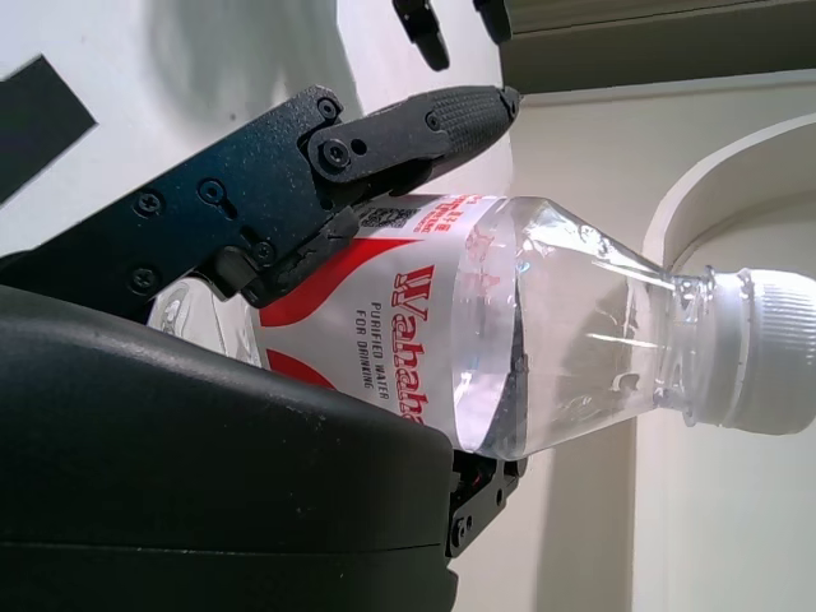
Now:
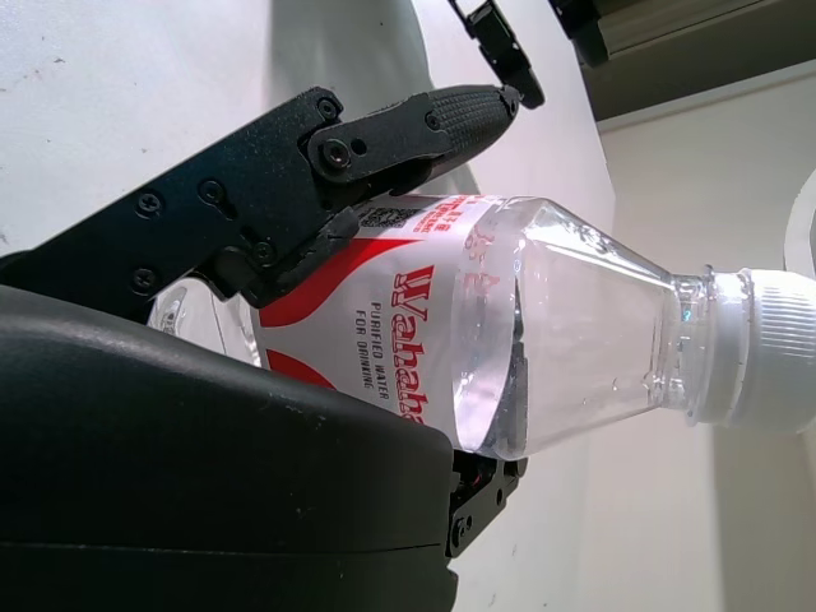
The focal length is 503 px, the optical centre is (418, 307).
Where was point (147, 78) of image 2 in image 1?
out of view
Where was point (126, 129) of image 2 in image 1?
out of view
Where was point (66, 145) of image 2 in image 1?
out of view
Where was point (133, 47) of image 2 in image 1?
out of view
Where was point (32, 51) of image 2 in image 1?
out of view
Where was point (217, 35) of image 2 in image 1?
out of view
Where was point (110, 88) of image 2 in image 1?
out of view
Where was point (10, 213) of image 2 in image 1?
out of view
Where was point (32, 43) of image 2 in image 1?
out of view
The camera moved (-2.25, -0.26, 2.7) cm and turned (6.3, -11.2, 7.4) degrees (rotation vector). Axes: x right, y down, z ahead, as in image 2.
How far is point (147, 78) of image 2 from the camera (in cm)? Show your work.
Same point in image 1: out of view, so can't triangulate
Depth ~ 19.0 cm
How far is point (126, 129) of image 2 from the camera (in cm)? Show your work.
Same point in image 1: out of view, so can't triangulate
Depth ~ 18.2 cm
